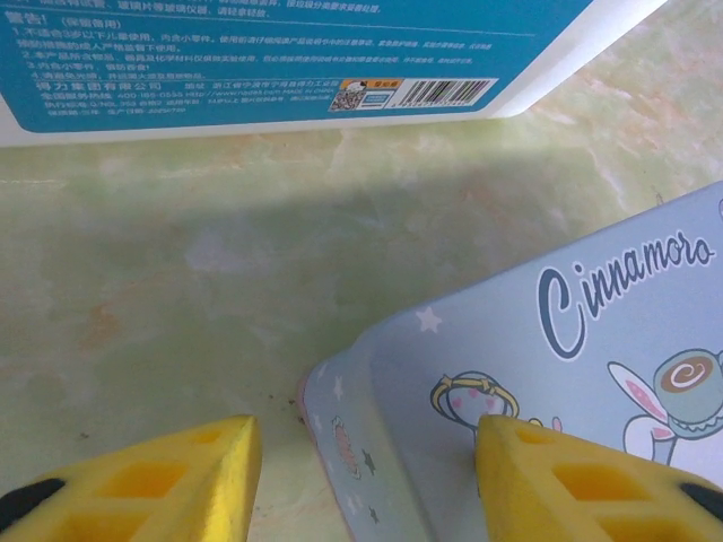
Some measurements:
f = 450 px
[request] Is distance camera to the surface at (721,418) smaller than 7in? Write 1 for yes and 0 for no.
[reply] 1
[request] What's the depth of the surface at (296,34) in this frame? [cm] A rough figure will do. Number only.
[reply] 13
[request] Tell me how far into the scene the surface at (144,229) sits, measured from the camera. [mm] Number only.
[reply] 157
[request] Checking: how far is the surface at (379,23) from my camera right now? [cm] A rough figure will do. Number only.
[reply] 13
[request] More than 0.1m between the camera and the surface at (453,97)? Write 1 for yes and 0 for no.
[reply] 1
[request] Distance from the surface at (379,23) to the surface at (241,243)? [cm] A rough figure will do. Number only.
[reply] 9
